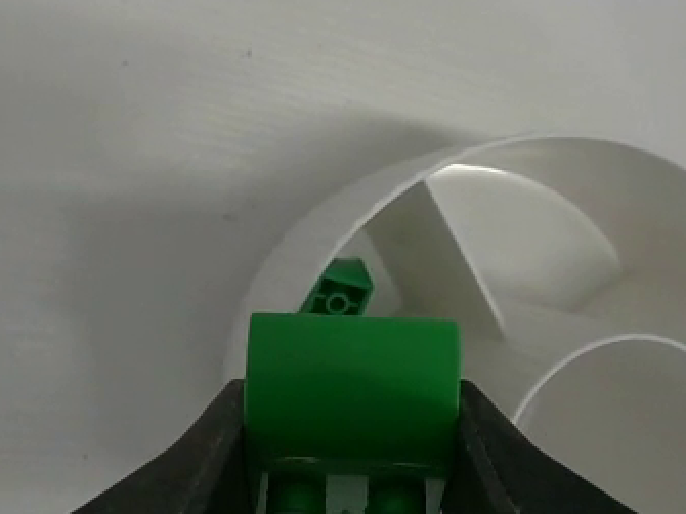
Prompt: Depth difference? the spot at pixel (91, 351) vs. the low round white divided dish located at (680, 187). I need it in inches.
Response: 1.9 inches

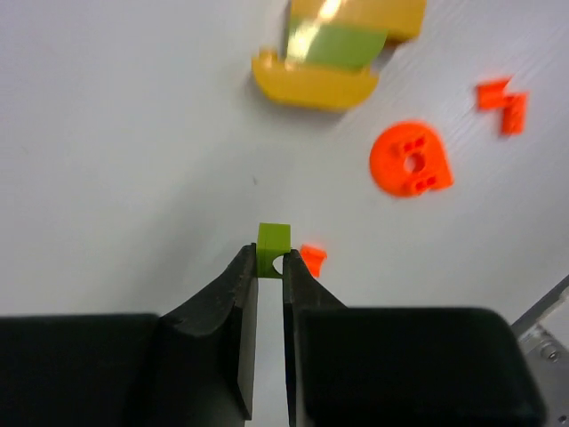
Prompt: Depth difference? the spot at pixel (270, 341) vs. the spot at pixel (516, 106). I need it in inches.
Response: 1.7 inches

